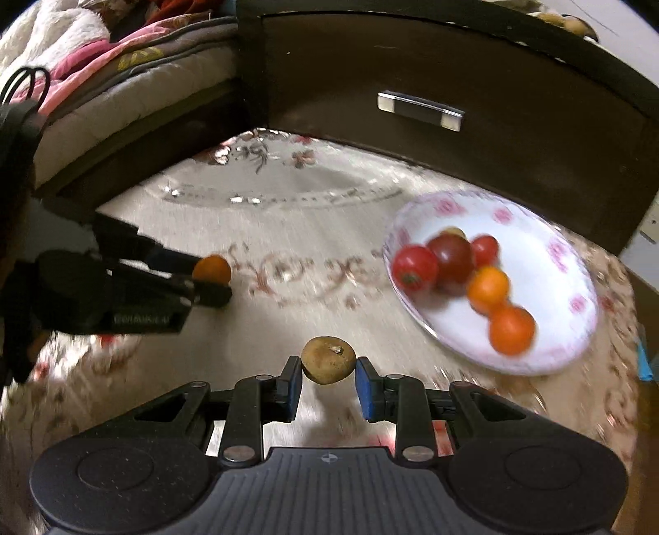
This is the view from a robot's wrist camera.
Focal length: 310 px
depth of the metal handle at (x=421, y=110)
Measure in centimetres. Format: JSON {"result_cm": 25.8}
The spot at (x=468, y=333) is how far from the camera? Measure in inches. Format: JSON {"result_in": 7.7}
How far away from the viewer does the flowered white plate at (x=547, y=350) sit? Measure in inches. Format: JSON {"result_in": 6.6}
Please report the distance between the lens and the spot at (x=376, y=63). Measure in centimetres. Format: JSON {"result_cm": 25.7}
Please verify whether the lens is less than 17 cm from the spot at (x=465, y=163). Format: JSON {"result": false}
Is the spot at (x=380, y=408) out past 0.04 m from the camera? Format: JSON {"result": true}
